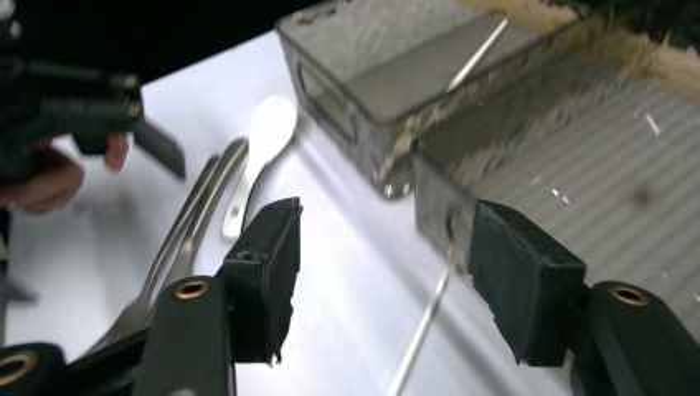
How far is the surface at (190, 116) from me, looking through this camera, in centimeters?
35.9 centimeters
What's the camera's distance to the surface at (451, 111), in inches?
8.3 inches
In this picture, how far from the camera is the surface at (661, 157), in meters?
0.245 meters
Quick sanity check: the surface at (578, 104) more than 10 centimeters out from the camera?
yes
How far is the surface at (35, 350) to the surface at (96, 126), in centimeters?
18.7 centimeters
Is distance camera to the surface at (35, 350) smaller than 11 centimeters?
yes
